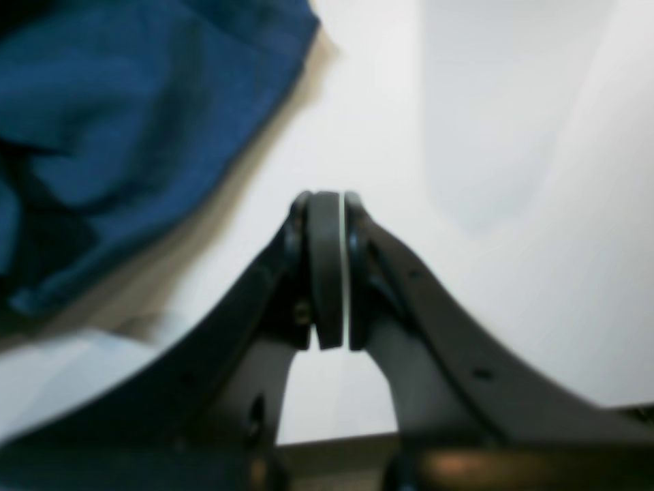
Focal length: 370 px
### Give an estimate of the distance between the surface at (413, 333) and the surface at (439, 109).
about 15.1 centimeters

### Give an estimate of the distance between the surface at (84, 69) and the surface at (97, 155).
about 3.7 centimeters

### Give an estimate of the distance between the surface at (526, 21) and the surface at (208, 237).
about 19.8 centimeters

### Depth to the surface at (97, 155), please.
about 16.5 centimeters

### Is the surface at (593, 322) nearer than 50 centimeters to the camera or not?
yes

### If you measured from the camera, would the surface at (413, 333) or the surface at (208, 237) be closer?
the surface at (413, 333)

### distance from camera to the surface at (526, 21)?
about 19.3 centimeters

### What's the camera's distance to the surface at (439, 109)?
about 18.8 centimeters

